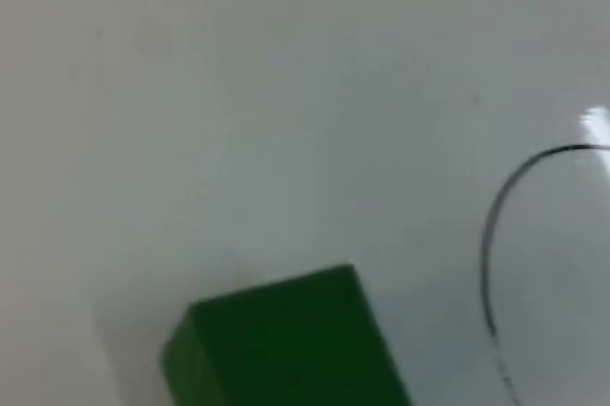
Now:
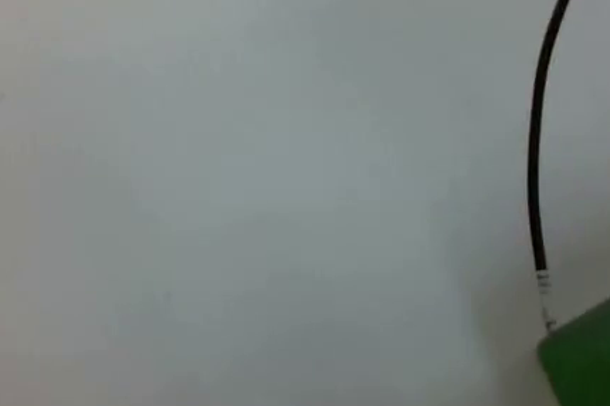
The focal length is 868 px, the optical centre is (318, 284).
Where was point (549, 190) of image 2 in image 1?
[514, 314]
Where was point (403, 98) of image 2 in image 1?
[442, 269]
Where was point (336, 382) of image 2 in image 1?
[418, 394]
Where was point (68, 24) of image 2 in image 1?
[300, 235]
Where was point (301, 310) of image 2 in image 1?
[400, 360]
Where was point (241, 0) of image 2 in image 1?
[370, 226]
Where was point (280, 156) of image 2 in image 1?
[388, 292]
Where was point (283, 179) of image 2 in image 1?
[390, 302]
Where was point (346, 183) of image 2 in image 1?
[418, 305]
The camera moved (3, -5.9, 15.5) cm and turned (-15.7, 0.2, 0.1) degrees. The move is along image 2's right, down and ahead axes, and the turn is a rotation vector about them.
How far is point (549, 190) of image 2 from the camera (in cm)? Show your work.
Match in image 1: (514, 314)
Lens distortion: small
Without the rotation = (514, 314) rotated by (15.7, -0.2, -0.1) degrees = (516, 72)
Parallax in y = 72 − 190 = -118 px
Pixels from centre = 72 − 284 = -212 px
Depth = (focal length × move down − pixels from centre × move ahead) ÷ parallax = (868 × (-5.9) − (-212) × 15.5) ÷ (-118) = (-5121.2 − (-3286)) ÷ (-118) = -1835.2 ÷ (-118) = 15.6 cm
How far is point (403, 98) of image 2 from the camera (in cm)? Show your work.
Match in image 1: (442, 269)
Lens distortion: small
Without the rotation = (442, 269) rotated by (15.7, -0.2, -0.1) degrees = (444, 24)
Parallax in y = 24 − 98 = -74 px
Pixels from centre = 24 − 284 = -260 px
Depth = (focal length × move down − pixels from centre × move ahead) ÷ parallax = (868 × (-5.9) − (-260) × 15.5) ÷ (-74) = (-5121.2 − (-4030)) ÷ (-74) = -1091.2 ÷ (-74) = 14.7 cm
